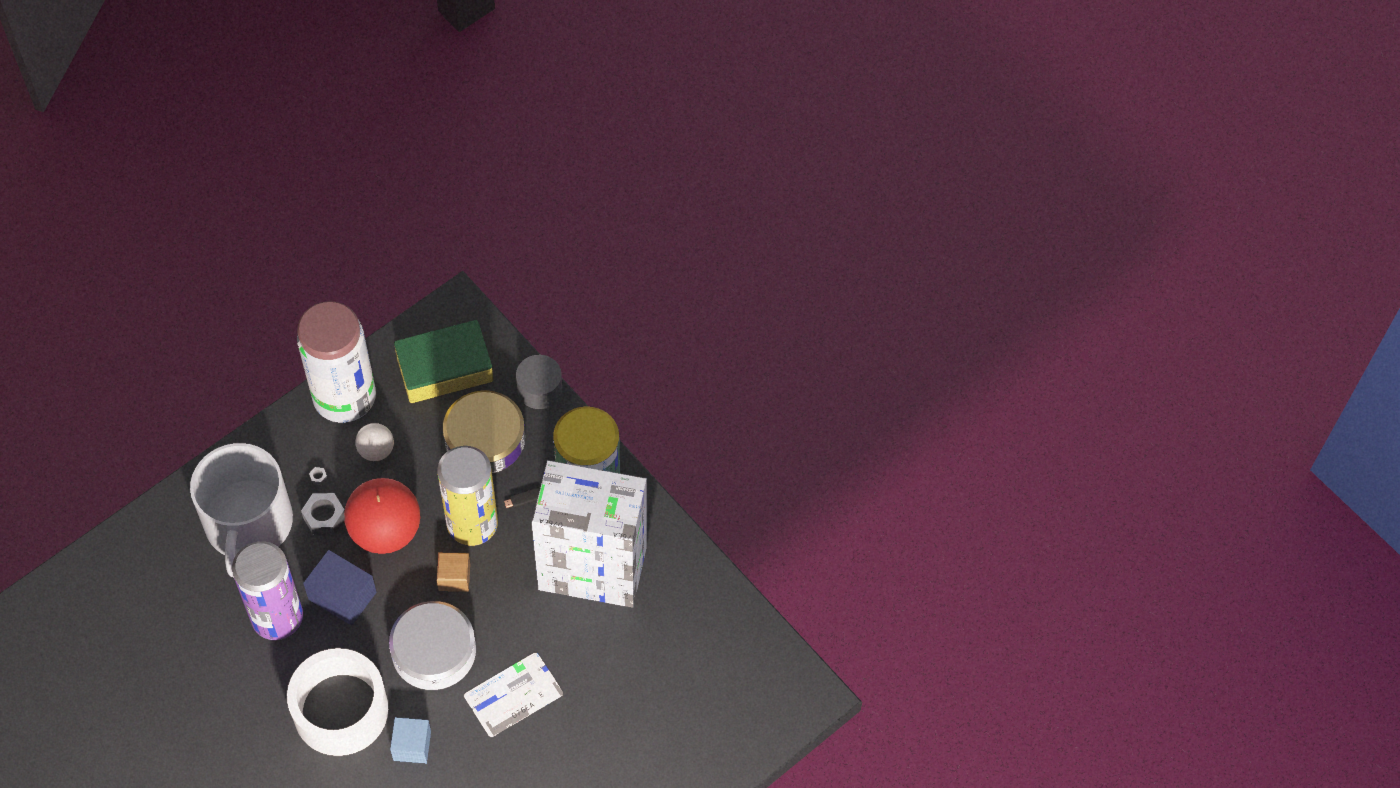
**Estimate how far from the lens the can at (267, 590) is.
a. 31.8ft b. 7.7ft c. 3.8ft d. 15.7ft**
b. 7.7ft

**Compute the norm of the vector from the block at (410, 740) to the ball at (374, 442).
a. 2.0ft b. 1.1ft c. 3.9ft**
b. 1.1ft

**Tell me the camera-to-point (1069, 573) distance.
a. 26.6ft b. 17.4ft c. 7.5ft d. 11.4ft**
d. 11.4ft

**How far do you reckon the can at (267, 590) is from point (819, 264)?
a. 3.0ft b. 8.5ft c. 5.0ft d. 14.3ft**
c. 5.0ft

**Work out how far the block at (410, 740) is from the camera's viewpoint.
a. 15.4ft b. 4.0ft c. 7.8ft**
c. 7.8ft

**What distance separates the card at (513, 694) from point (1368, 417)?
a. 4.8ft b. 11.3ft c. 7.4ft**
a. 4.8ft

